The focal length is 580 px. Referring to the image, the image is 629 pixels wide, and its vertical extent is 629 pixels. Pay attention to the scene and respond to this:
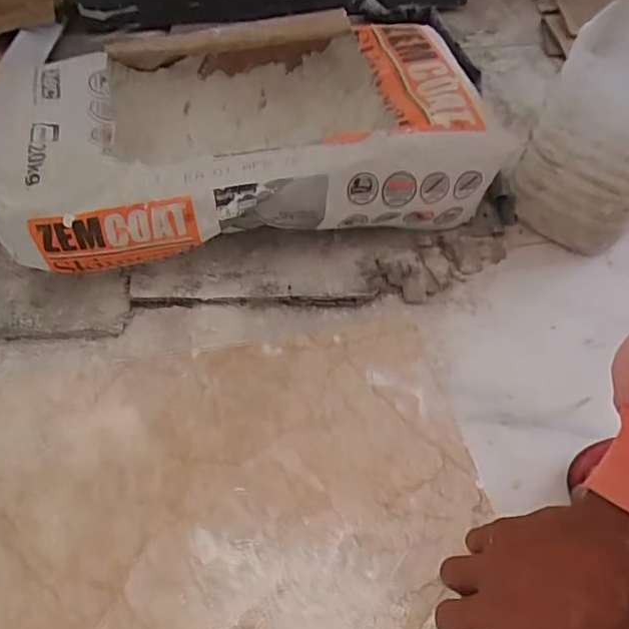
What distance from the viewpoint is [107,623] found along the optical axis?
15.49 inches

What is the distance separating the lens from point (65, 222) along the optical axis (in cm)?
48.0

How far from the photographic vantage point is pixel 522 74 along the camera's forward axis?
836 mm

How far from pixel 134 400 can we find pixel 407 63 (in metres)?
0.431

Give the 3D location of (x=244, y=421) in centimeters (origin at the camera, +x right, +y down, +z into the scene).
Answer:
(-5.9, 9.0, 48.8)

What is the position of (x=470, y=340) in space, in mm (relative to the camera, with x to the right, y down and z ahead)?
(148, 24, 559)

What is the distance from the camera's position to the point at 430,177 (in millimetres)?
540

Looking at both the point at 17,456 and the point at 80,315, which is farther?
the point at 80,315

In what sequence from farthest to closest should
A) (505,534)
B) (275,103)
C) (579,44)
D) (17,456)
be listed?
(275,103) → (579,44) → (17,456) → (505,534)

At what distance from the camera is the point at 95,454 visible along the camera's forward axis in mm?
465

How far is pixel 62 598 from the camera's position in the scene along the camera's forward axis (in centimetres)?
40.1

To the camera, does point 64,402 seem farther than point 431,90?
No

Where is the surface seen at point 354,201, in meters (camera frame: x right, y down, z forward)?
(0.036, -0.103, 0.531)

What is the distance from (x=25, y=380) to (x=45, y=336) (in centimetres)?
4.7

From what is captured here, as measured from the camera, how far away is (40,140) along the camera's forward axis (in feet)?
1.729

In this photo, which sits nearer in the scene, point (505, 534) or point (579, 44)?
point (505, 534)

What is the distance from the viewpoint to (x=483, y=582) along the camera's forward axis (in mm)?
334

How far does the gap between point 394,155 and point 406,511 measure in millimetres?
299

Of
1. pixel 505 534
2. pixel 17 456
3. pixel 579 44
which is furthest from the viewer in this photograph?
pixel 579 44

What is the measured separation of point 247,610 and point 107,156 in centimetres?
39.1

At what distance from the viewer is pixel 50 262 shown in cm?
50.7

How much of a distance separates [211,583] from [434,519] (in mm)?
172

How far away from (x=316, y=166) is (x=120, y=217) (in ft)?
0.572
